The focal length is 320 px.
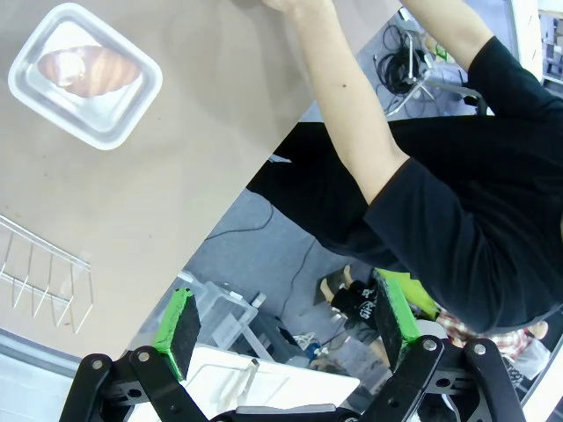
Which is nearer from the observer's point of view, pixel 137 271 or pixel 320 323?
pixel 137 271

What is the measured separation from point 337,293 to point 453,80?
2039 millimetres

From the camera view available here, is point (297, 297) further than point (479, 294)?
Yes

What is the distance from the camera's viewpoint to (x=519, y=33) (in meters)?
1.187

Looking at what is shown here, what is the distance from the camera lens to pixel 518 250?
32.8cm

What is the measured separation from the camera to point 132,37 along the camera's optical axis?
36.6 centimetres

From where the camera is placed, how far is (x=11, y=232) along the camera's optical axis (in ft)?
1.186

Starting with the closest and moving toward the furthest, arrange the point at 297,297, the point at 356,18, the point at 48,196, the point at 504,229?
the point at 504,229 < the point at 48,196 < the point at 356,18 < the point at 297,297

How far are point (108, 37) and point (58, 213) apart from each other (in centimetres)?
26.5

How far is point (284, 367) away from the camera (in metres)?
0.963

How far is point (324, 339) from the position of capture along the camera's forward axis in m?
2.978

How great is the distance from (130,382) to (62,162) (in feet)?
1.384

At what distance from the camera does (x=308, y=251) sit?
7.388 feet

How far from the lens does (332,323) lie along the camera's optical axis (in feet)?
9.636

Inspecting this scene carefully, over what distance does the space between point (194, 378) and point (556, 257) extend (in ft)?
2.633

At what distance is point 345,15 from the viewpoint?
1.800ft

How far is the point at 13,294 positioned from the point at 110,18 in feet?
1.499

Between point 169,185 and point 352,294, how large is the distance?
7.178 ft

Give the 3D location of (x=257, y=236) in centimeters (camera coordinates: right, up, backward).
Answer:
(-14.5, -11.3, -191.8)

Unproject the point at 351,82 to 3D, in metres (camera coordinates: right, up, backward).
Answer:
(0.088, 0.170, -0.373)

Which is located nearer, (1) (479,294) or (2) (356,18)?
(1) (479,294)

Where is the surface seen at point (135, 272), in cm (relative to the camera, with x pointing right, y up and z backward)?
(-25.9, -9.7, -52.2)

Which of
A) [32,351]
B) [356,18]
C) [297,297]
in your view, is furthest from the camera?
[297,297]
